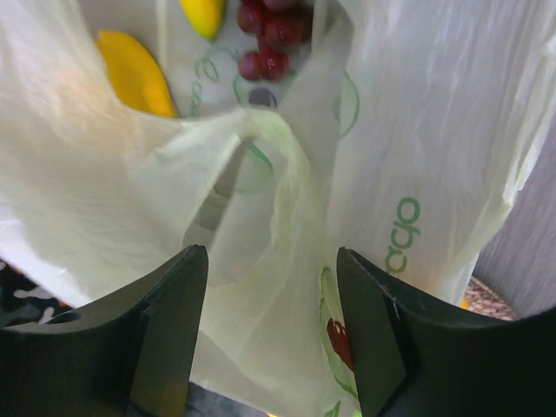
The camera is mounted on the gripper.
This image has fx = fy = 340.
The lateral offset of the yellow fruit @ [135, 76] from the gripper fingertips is 10.3 cm to the left.
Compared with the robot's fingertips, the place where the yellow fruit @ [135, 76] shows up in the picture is higher.
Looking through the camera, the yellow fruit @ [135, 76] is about 25.6 cm away.
